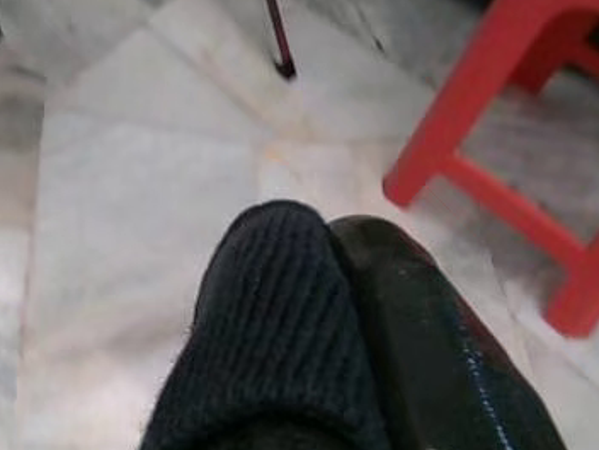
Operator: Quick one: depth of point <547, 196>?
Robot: 103.5 centimeters
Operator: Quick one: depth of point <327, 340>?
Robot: 6.3 centimeters
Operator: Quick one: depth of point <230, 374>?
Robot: 5.9 centimeters
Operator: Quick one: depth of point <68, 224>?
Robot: 90.0 centimeters
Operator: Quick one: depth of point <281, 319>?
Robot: 6.4 centimeters
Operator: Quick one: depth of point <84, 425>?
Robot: 76.7 centimeters
